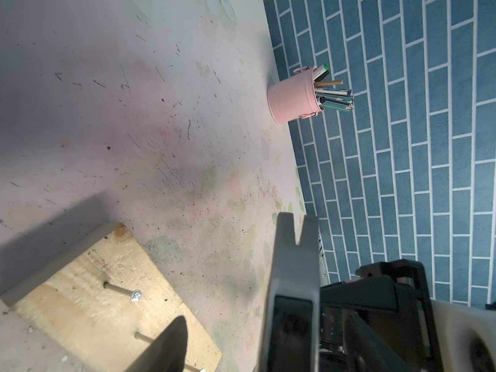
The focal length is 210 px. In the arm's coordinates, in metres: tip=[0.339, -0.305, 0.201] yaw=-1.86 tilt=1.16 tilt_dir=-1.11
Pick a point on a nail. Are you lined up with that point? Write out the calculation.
Nail: pixel (121, 289)
Going straight down, the gripper lands at: (113, 288)
Gap right in the picture: about 0.006 m
Gap up in the picture: about -0.002 m
Picture right, in the arm's axes = (cos(yaw), sin(yaw)) = (cos(-1.86), sin(-1.86)) = (-0.285, -0.958)
Picture up, in the arm's axes = (-sin(yaw), cos(yaw)) = (0.958, -0.285)
Move = gap right * picture right + gap up * picture up = 0.006 * (-0.285, -0.958) + (-0.002) * (0.958, -0.285) = (-0.004, -0.005) m
Goal = tip + move = (0.339, -0.305) + (-0.004, -0.005) = (0.335, -0.310) m
Length of the move = sqrt((-0.004)^2 + (-0.005)^2) = 0.006 m
Lined up (within 0.02 m)? 0.006 < 0.02, so yes
